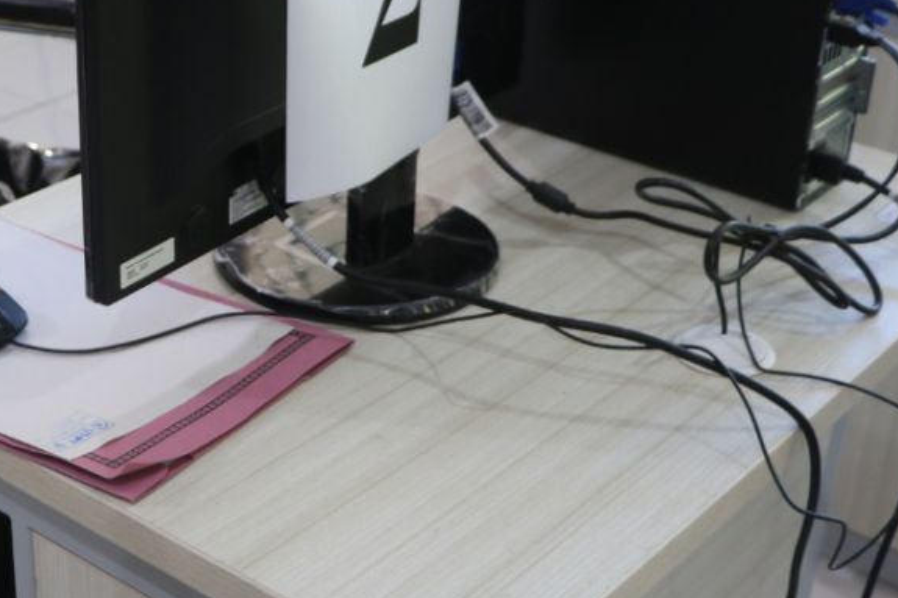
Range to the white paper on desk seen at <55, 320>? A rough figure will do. roughly 158 cm
